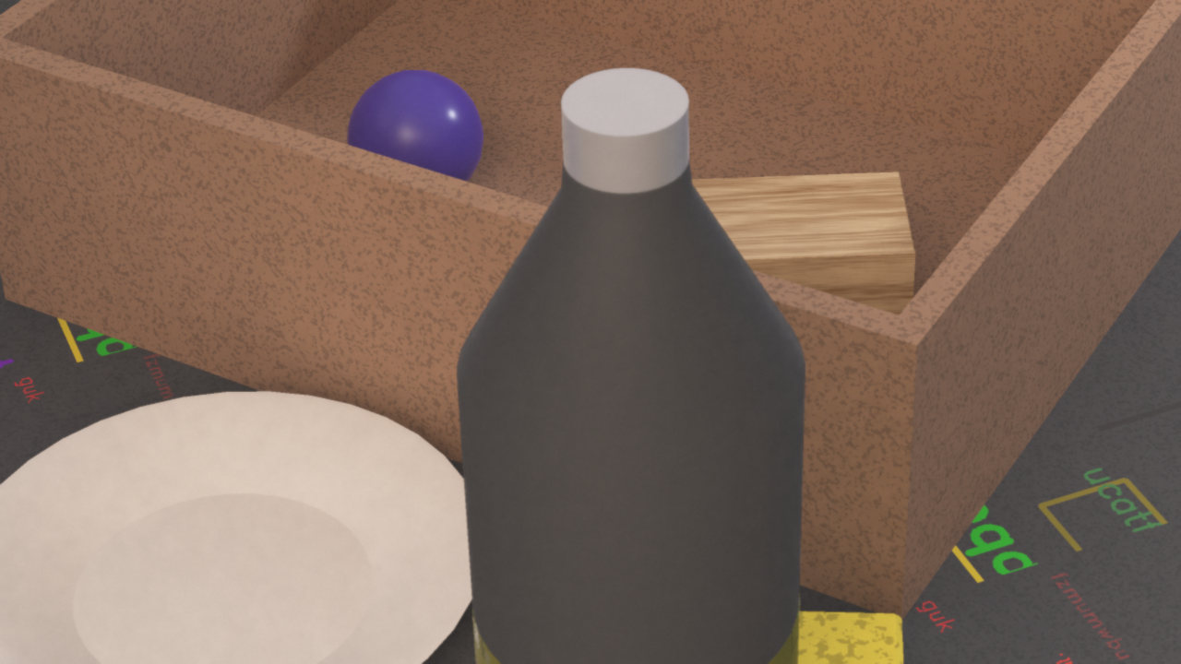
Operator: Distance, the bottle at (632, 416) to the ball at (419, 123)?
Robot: It's about 19.2 inches.
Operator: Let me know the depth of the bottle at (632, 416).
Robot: The depth is 26.0 inches.
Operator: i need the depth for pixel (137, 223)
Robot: Depth: 41.6 inches.
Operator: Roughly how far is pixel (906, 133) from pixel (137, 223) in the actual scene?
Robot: Approximately 13.6 inches.
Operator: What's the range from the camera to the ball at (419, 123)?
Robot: Roughly 44.5 inches.
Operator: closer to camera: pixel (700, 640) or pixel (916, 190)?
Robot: Pixel (700, 640) is in front.
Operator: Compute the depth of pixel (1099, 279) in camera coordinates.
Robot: I'd say 41.6 inches.
